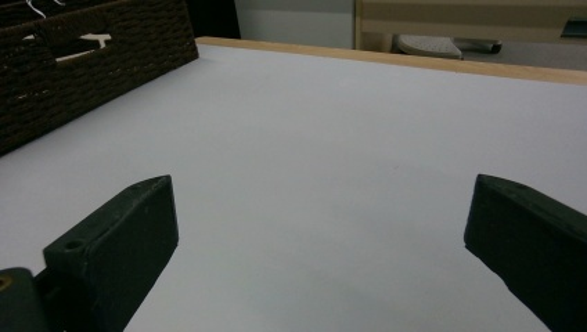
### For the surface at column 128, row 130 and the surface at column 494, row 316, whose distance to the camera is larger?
The surface at column 128, row 130 is further.

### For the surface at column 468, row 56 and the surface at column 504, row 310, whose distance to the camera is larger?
The surface at column 468, row 56 is further.

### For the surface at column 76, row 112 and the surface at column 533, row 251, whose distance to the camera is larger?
The surface at column 76, row 112 is further.

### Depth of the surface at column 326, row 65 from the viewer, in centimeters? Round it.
I'd say 47 cm.

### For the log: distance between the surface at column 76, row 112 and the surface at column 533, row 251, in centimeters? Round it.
Somewhere around 50 cm.

